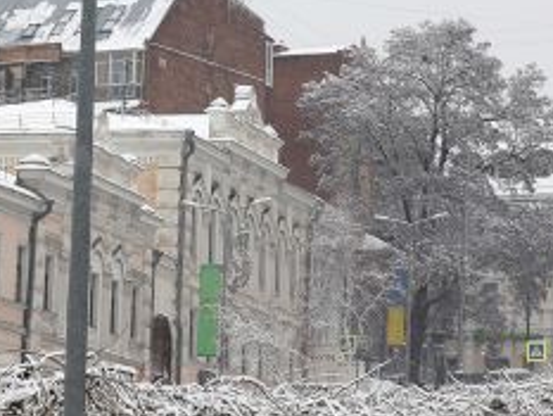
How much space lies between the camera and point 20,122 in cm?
7902

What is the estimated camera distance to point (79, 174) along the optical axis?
18.8 m

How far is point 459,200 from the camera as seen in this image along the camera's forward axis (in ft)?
261

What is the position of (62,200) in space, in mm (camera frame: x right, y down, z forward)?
(-6863, -230, 73906)

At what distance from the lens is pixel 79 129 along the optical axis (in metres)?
19.0

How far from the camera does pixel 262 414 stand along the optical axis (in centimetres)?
3768

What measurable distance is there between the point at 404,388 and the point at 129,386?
14.2 meters

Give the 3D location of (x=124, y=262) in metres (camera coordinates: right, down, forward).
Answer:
(-5.23, 1.88, 79.24)

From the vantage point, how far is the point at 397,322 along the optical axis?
70154 millimetres

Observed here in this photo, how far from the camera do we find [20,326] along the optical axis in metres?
71.1

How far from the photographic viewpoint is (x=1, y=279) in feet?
229

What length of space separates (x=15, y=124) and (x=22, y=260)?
27.4 feet

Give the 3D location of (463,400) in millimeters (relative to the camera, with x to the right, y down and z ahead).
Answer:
(3733, 3830, 45980)

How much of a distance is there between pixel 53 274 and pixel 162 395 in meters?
38.7

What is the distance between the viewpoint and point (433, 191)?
79.8 metres
